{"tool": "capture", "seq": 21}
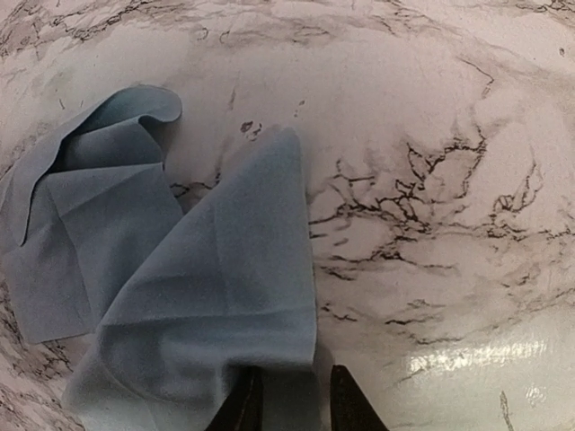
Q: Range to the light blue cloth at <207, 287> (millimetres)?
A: 94
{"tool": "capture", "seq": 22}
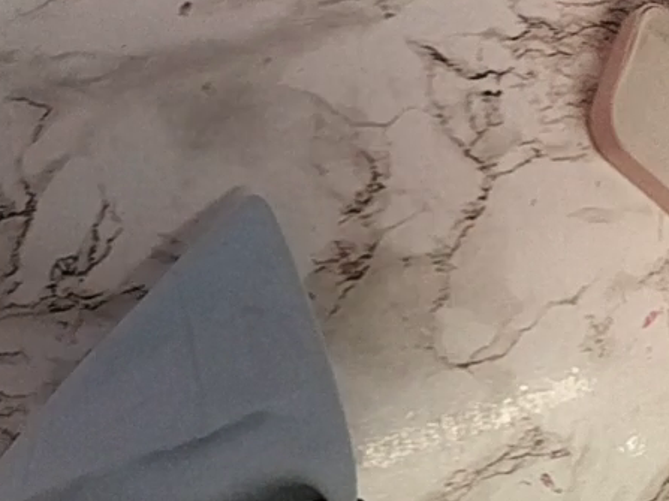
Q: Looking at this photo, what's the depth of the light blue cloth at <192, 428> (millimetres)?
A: 133
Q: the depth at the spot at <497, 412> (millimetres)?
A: 150
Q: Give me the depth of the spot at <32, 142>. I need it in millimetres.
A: 130
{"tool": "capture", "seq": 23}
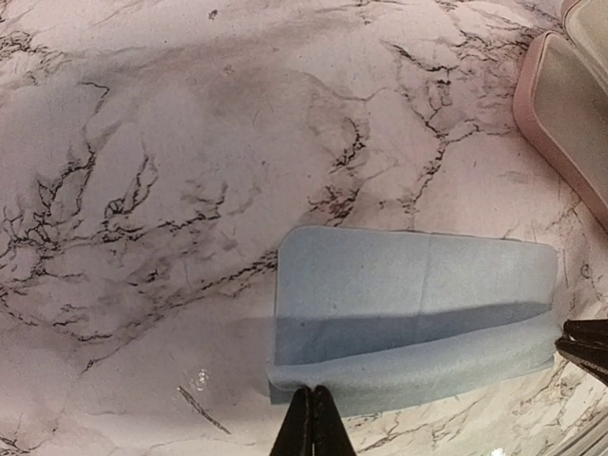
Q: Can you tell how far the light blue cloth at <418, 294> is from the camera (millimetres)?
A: 120
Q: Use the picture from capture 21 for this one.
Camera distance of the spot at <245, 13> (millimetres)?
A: 103
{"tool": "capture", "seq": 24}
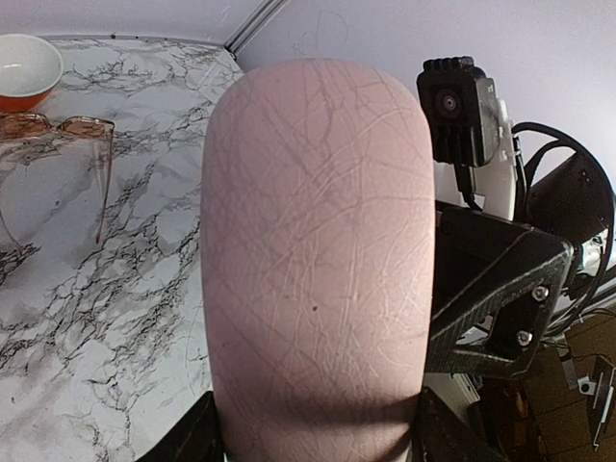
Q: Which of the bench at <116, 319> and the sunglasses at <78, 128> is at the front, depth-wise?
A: bench
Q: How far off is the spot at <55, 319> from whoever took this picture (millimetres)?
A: 224
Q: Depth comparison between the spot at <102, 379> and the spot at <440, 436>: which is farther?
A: spot at <102, 379>
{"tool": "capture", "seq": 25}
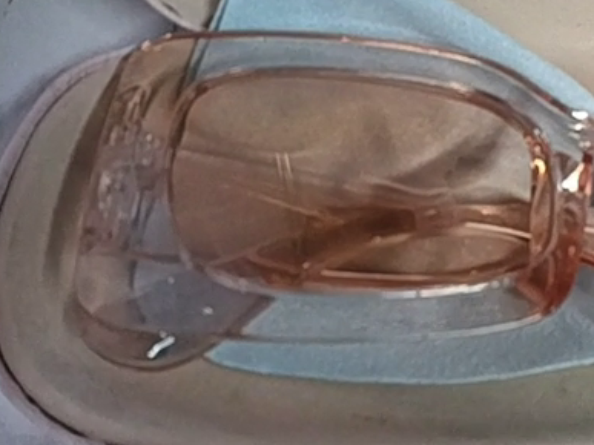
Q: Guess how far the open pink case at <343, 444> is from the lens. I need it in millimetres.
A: 53
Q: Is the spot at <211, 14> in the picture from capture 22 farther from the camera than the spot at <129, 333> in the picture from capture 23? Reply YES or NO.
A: YES
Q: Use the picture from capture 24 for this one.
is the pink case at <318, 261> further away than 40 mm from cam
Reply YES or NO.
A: YES
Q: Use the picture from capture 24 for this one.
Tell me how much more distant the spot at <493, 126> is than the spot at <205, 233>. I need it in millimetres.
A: 59
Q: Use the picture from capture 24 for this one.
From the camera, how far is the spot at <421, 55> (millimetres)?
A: 578
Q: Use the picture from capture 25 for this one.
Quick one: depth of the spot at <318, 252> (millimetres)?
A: 75
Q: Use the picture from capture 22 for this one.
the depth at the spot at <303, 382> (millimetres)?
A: 140
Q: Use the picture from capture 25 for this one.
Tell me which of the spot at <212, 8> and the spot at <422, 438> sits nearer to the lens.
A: spot at <422, 438>
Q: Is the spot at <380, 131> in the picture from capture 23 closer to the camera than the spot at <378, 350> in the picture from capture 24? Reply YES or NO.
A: NO
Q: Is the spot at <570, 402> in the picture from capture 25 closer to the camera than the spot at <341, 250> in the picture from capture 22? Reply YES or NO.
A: YES
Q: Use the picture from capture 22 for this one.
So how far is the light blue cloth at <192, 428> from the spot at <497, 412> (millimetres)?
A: 94
